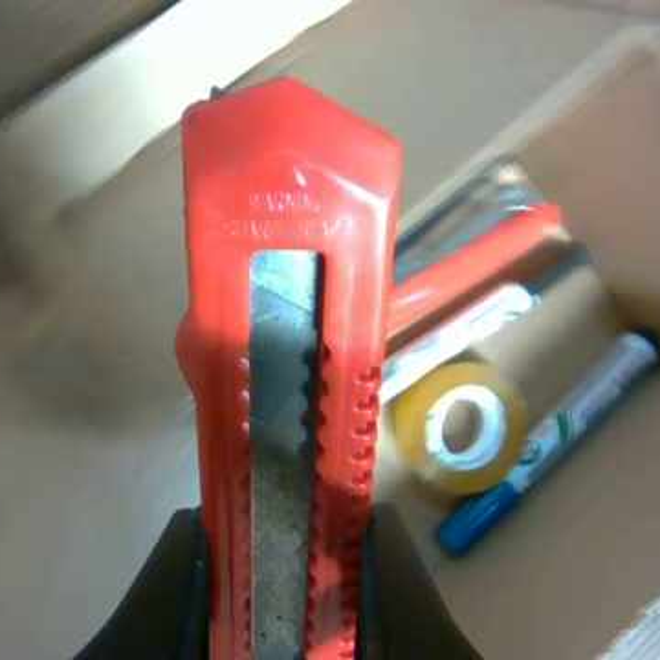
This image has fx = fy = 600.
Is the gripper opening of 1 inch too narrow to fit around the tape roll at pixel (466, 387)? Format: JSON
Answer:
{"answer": true}
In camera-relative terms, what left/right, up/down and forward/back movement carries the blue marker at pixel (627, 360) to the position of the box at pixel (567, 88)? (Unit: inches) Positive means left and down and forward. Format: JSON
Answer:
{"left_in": 3.0, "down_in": -3.4, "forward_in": -3.8}
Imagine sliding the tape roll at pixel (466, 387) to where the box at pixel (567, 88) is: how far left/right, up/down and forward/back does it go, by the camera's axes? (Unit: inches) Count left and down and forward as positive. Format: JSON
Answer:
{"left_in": -0.1, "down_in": -3.9, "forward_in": -3.3}
